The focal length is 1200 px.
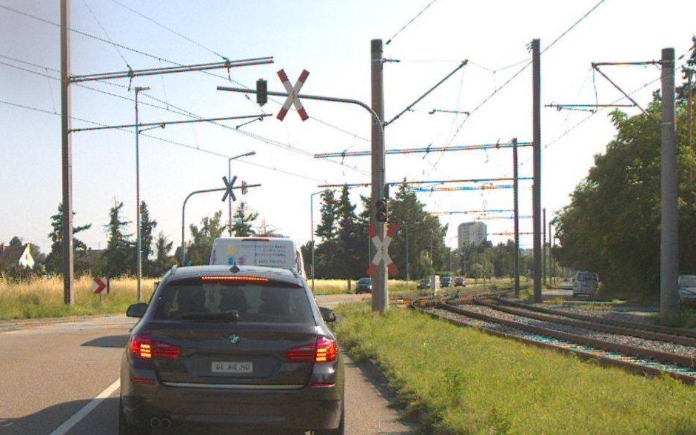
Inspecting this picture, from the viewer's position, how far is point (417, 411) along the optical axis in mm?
12094

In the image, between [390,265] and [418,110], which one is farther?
[418,110]

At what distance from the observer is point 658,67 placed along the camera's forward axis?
34739 mm

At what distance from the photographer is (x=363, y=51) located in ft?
113

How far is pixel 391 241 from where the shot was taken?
30.4m

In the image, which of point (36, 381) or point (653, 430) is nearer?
point (653, 430)

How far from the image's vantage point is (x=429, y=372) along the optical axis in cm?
1414

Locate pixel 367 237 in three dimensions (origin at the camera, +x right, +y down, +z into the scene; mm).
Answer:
(484, 477, 30360)

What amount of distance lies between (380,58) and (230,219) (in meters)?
41.3

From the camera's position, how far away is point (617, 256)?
65620 millimetres

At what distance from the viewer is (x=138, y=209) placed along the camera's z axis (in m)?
49.2

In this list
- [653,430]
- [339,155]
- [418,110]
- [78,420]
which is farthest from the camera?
[339,155]

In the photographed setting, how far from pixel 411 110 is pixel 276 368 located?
1002 inches

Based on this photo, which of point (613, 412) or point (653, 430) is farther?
point (613, 412)

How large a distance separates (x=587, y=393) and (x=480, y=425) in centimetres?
141

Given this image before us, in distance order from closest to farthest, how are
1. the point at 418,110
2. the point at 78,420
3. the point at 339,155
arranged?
the point at 78,420 < the point at 418,110 < the point at 339,155

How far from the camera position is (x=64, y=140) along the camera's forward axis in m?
39.2

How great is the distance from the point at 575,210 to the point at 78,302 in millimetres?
35918

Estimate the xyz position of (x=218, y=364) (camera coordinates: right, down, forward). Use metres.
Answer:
(-0.97, 1.05, 8.95)

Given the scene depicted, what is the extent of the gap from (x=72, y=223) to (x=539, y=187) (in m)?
28.6

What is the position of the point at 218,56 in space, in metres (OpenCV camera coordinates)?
(-4.08, -4.82, 37.62)

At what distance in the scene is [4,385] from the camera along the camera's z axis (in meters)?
14.1

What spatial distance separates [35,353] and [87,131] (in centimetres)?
2100
